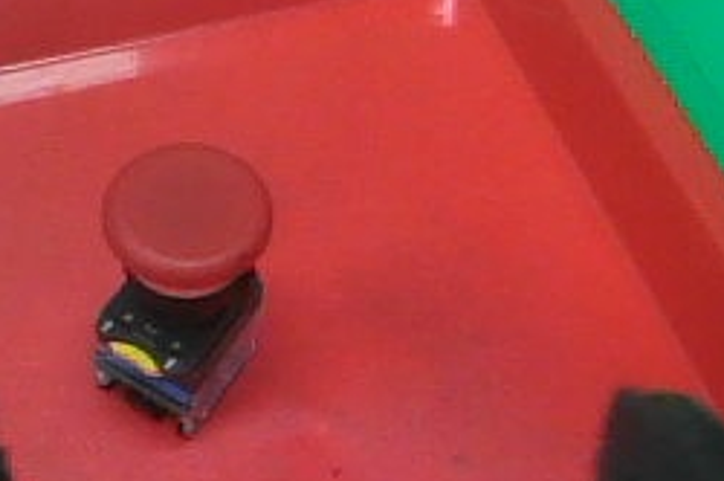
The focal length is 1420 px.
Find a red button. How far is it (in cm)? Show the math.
Pixel: (186, 210)
Edges: (123, 260), (255, 171)
Span in pixels = sqrt((255 - 123)^2 + (260 - 171)^2) = 159 px
Actual span: about 3.7 cm
Distance from the camera = focal length * actual span / span in pixels = 1420 * 3.7 / 159 = 33.0 cm
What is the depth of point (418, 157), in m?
0.43
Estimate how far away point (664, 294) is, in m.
0.40
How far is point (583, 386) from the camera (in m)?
0.38
